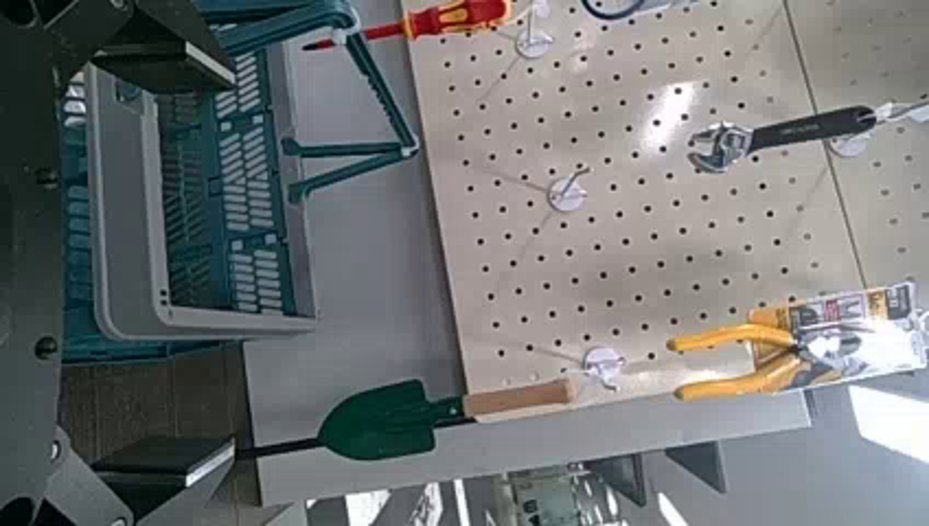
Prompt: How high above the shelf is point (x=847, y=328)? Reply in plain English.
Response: Measured up from the shelf, point (x=847, y=328) is at 11.6 cm.

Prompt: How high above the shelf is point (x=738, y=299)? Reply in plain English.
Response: Relative to the shelf, the height of point (x=738, y=299) is 3.4 cm.

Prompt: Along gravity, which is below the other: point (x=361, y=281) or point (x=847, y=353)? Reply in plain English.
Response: Of point (x=361, y=281) and point (x=847, y=353), point (x=361, y=281) is lower.

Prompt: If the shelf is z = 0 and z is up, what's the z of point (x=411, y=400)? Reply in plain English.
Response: Measured up from the shelf, point (x=411, y=400) is at 13.2 cm.

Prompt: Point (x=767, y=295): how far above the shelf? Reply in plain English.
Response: Measured up from the shelf, point (x=767, y=295) is at 3.4 cm.

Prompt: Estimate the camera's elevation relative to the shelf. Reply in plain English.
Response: The lens's height over the shelf is 52.7 cm.

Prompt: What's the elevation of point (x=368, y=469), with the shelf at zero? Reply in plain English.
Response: Relative to the shelf, the height of point (x=368, y=469) is 0.0 cm.

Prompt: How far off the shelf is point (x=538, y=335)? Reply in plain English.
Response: Relative to the shelf, the height of point (x=538, y=335) is 3.7 cm.

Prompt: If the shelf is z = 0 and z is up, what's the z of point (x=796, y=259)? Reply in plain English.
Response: Point (x=796, y=259) is 3.3 cm above the shelf.

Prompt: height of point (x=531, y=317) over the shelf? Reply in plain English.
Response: Relative to the shelf, the height of point (x=531, y=317) is 3.7 cm.

